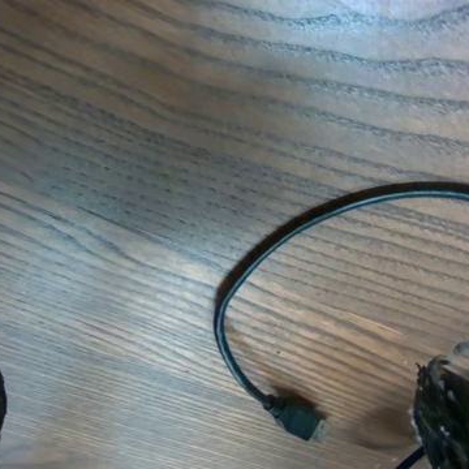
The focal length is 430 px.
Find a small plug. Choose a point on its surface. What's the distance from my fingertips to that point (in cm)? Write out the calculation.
Where the fingertips would meet: at (207, 385), depth ≈ 9.5 cm
Small plug: at (293, 412), depth ≈ 21.9 cm
Ahead = object depth − fingertip depth = 21.9 − 9.5 = 12.4 cm
Right of the fingertips ≈ 4.3 cm
Down from the fingertips ≈ 5.8 cm
Straight-line distance = √(ahead² + right² + down²) = √(12.4² + 4.3² + 5.8²) = 14.3 cm
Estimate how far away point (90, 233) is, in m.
0.17
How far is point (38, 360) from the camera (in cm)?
20.4
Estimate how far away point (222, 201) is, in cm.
16.0
